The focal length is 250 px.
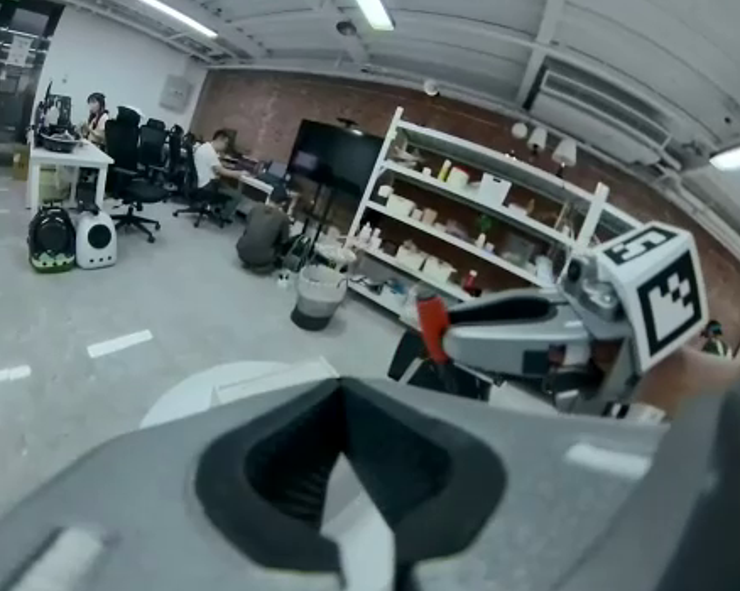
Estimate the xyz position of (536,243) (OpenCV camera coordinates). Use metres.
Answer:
(1.724, -0.475, 2.416)

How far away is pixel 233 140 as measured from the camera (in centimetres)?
294.2

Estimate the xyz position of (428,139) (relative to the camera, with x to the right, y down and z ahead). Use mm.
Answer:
(600, -1472, 2166)

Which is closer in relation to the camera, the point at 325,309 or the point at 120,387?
the point at 120,387

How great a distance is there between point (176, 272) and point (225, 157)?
7.231 feet

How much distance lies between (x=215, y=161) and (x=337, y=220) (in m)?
1.659

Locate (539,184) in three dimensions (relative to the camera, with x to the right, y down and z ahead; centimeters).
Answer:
(161.7, -96.4, 206.3)

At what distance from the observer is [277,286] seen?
220.8cm

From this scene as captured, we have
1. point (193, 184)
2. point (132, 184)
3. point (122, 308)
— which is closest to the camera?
point (122, 308)

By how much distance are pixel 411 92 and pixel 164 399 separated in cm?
339.4

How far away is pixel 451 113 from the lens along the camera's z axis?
2383mm

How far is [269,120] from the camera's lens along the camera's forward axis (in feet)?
9.914

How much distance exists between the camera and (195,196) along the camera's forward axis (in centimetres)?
244.1

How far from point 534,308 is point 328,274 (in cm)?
190.8

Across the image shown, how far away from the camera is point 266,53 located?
107.21 inches

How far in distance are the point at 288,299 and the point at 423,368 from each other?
1.296 m

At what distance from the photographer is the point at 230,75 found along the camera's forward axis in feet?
9.829

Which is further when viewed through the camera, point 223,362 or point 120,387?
point 223,362

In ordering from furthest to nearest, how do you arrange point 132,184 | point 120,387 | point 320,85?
point 320,85
point 132,184
point 120,387

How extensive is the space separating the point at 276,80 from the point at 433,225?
10.656ft

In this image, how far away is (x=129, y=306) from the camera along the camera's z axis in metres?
1.137

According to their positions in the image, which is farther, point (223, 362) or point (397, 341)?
point (397, 341)

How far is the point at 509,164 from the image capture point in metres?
1.909
